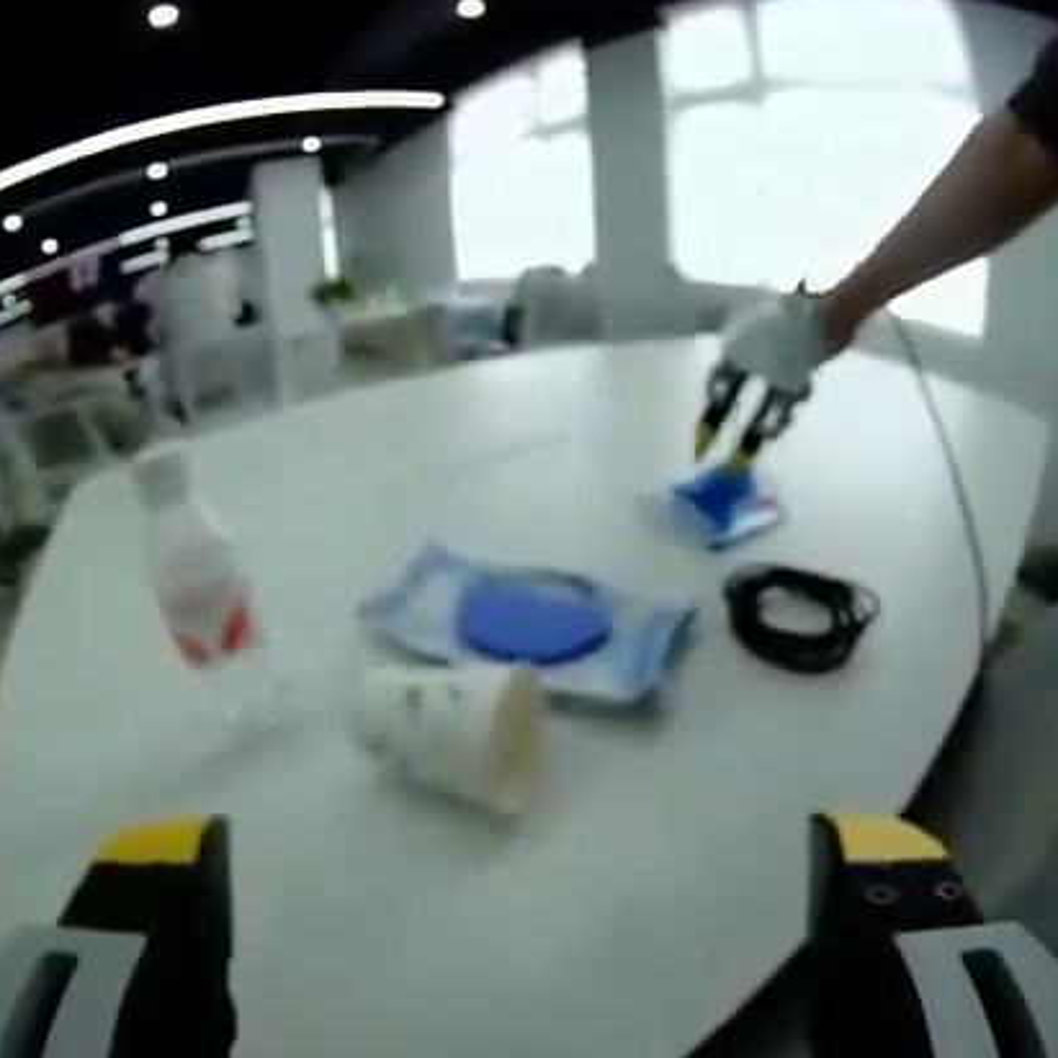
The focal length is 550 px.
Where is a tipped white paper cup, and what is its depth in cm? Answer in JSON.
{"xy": [451, 732], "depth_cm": 23.2}
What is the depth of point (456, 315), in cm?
297.6
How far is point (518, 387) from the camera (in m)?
1.006
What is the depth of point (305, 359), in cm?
278.5
